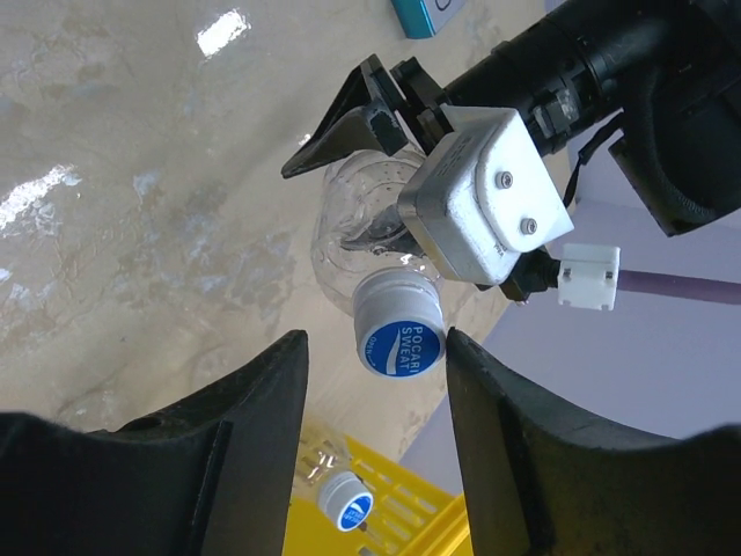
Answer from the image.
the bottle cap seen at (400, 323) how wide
0.028 m
